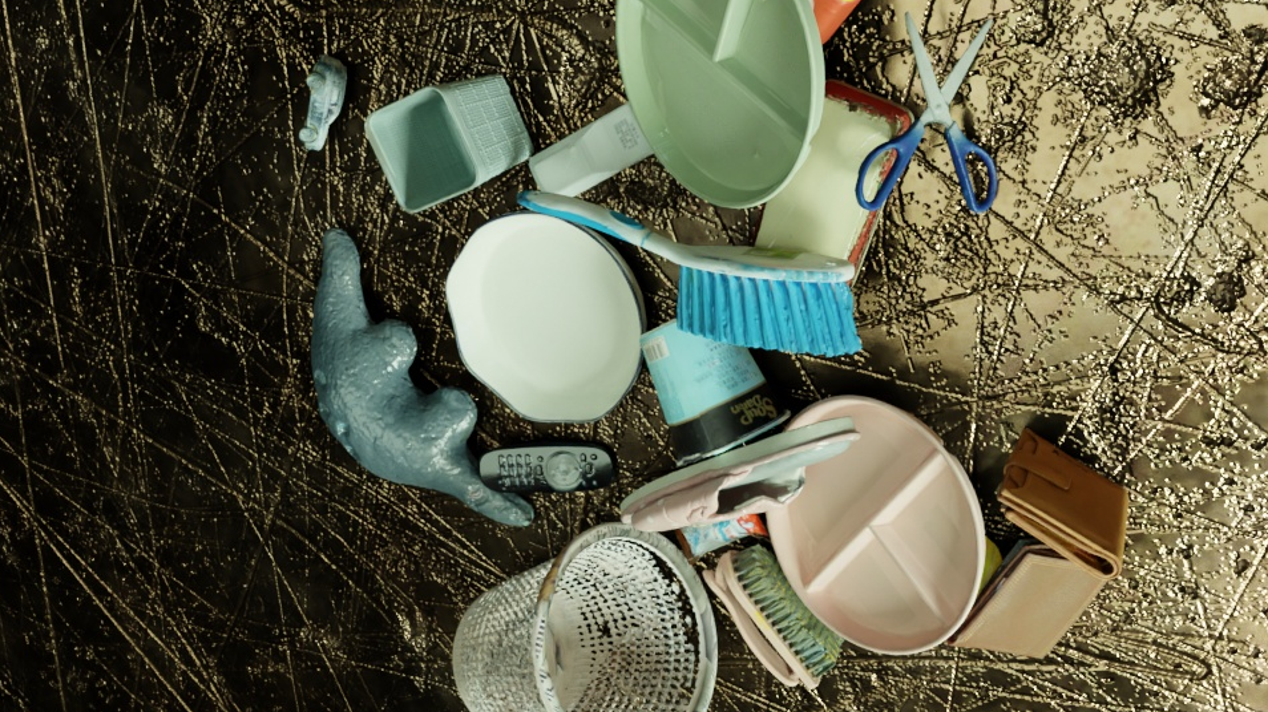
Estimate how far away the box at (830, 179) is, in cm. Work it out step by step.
Edges: (866, 91), (807, 253)
Physical size: about 13.8 cm
Size in pixels = sqrt((866 - 807)^2 + (253 - 91)^2) = 172 px
Focal length: about 1220 px
Distance from the camera = focal length * physical size / size in pixels = 1220 * 13.8 / 172 = 97.9 cm
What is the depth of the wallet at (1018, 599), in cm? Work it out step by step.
Edges: (1043, 544), (975, 649)
Physical size: about 10.5 cm
Size in pixels = sqrt((1043 - 975)^2 + (649 - 544)^2) = 125 px
Distance from the camera = focal length * physical size / size in pixels = 1220 * 10.5 / 125 = 102.5 cm
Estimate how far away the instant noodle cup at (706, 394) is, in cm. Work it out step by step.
Edges: (670, 321), (715, 455)
Physical size: about 12.5 cm
Size in pixels = sqrt((715 - 670)^2 + (455 - 321)^2) = 141 px
Distance from the camera = focal length * physical size / size in pixels = 1220 * 12.5 / 141 = 108.2 cm
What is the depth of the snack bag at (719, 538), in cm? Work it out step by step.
Edges: (680, 545), (764, 522)
Physical size: about 8.3 cm
Size in pixels = sqrt((764 - 680)^2 + (545 - 522)^2) = 87 px
Distance from the camera = focal length * physical size / size in pixels = 1220 * 8.3 / 87 = 116.4 cm
